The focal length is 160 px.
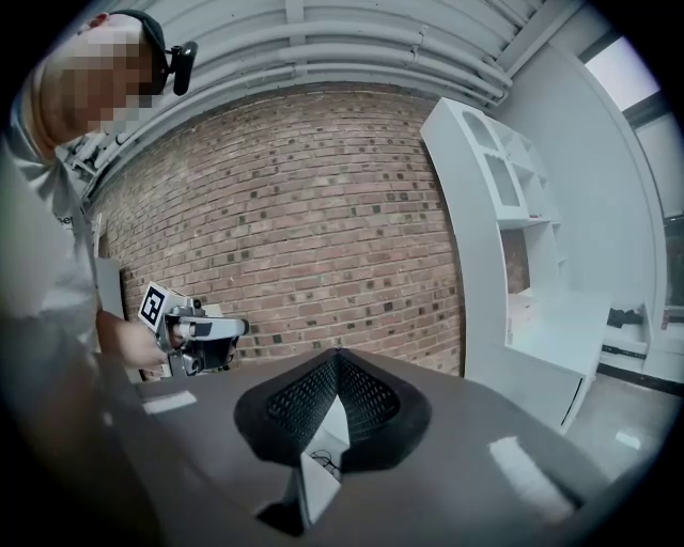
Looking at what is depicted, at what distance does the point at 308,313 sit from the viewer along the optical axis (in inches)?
27.86

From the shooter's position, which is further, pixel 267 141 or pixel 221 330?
pixel 267 141

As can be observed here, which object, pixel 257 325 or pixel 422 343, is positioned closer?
pixel 257 325

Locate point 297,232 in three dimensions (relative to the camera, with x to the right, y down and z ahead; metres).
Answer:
(-0.200, -0.177, 0.711)

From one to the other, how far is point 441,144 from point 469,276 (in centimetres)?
66.0

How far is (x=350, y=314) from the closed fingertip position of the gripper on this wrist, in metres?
0.634

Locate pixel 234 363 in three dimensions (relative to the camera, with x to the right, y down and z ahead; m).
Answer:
(-0.547, 0.474, 0.670)

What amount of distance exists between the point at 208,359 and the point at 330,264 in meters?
0.570

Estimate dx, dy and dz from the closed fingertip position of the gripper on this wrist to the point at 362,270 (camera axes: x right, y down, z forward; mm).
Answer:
(104, -55, 623)

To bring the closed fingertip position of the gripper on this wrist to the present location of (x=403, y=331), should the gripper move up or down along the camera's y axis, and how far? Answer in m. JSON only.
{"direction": "down", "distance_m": 0.245}

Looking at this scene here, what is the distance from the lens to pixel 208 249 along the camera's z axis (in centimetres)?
67.5

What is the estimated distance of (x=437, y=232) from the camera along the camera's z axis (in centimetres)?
76.3

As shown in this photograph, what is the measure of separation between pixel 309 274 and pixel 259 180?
1.794ft

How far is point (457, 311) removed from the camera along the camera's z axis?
0.765 metres

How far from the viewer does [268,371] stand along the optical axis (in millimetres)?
70

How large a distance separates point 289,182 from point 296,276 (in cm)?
46.2

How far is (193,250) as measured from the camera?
66.7 cm

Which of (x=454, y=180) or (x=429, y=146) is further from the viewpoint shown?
(x=429, y=146)

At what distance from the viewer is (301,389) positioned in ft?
0.217

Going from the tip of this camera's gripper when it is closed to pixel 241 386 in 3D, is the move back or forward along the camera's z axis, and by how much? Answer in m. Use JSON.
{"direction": "back", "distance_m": 0.054}

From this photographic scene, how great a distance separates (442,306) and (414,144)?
37.21 inches

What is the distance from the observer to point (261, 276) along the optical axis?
69.4cm

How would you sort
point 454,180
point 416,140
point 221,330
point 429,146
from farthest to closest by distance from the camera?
point 416,140 > point 429,146 > point 454,180 > point 221,330

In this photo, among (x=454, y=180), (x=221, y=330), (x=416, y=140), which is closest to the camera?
(x=221, y=330)

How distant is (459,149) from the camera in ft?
1.685

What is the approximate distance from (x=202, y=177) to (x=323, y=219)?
0.773 meters

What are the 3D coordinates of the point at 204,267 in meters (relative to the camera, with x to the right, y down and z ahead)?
(-0.691, -0.018, 0.671)
